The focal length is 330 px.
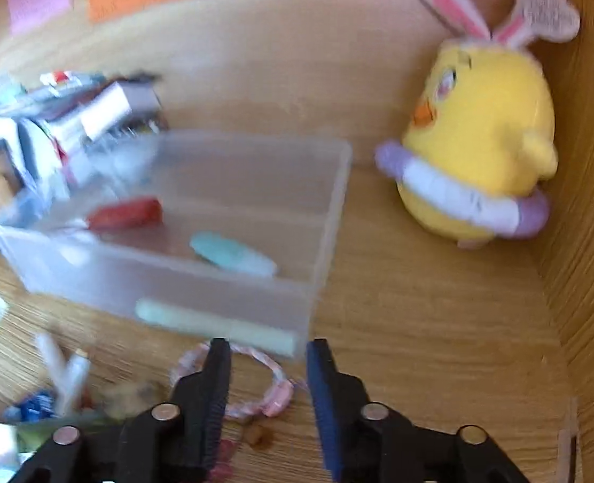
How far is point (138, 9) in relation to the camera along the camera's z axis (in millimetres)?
296

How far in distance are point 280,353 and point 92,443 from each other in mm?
135

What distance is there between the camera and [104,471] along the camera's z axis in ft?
0.173

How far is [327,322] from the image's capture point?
8.39 inches

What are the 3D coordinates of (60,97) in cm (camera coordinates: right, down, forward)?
(-26.4, -17.4, 28.0)

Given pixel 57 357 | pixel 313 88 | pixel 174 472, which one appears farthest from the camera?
pixel 313 88

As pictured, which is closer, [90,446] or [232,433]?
[90,446]

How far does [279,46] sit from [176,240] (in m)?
0.236

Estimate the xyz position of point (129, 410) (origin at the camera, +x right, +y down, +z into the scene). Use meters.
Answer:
(-0.092, 0.092, 0.148)

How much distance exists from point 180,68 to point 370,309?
1.131 ft

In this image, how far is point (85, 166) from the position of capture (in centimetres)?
27.7

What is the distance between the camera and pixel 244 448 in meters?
0.147

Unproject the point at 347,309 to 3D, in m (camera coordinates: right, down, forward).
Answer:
(0.035, 0.046, 0.222)

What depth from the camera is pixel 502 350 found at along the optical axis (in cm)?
19.0

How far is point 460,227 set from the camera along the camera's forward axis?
232 mm

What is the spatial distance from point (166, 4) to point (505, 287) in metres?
0.455

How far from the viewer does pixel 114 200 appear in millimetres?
317

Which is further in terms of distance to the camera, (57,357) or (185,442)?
(57,357)

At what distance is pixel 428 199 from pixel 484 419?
0.481 ft

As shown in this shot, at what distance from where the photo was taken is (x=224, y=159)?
284 mm

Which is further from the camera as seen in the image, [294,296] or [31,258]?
[31,258]

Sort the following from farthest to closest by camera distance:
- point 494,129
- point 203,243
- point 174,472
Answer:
point 203,243 → point 494,129 → point 174,472
